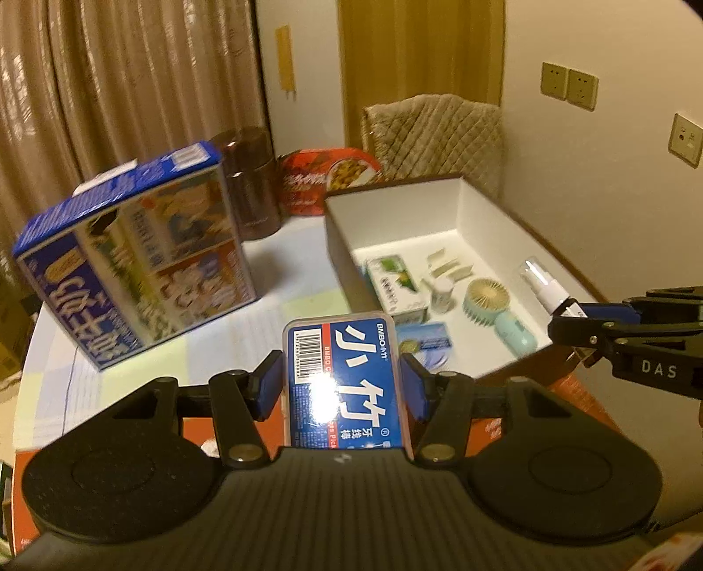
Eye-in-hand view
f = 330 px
Prompt: Which one is closer up, the point at x=132, y=97 or the point at x=389, y=239?
Response: The point at x=389, y=239.

Prompt: For this image, is the point at x=84, y=324 less than 500 mm away from the camera? Reply YES or NO.
Response: YES.

Prompt: Say the depth of the point at x=104, y=142. Measure in mm.
Response: 1024 mm.

Prompt: Work out how far the point at x=465, y=10 is from the camera's viewpoint. Measure in mm.
Response: 568 mm.

Prompt: distance the point at x=482, y=61 and the point at x=389, y=239
Measure in mm.
Response: 610 mm.

Prompt: Find the depth of the point at x=482, y=61. Measure in mm.
Response: 680 mm.

Prompt: what is distance of the point at x=585, y=85 to the camera
Measure in mm.
Response: 512 mm.

